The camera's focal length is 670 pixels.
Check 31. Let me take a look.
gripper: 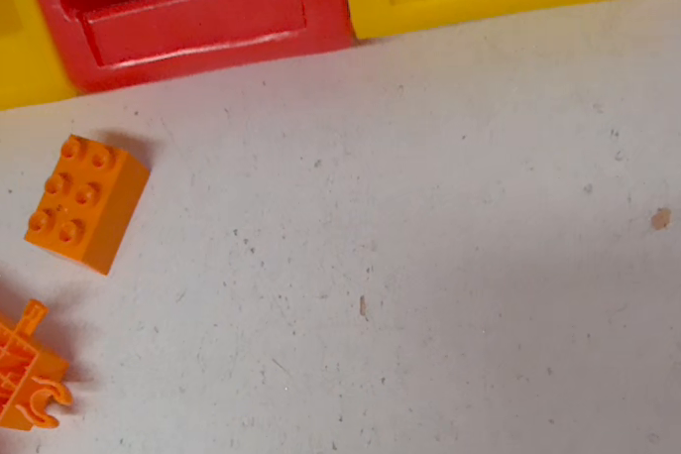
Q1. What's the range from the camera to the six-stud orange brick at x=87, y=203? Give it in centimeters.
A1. 27.5 cm

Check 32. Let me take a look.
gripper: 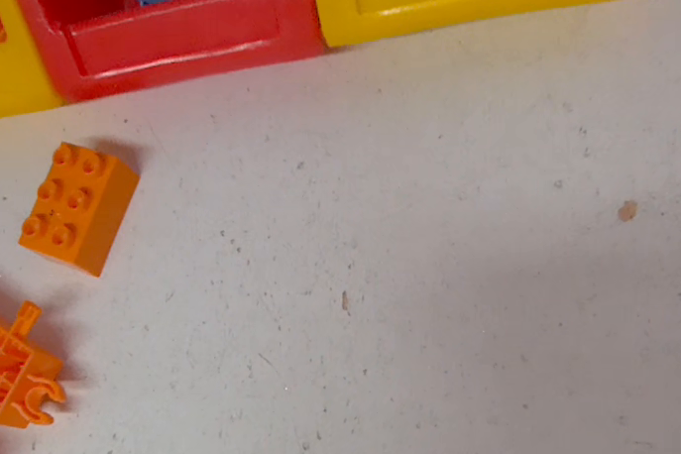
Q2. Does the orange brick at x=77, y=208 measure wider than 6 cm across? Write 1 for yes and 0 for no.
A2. 0

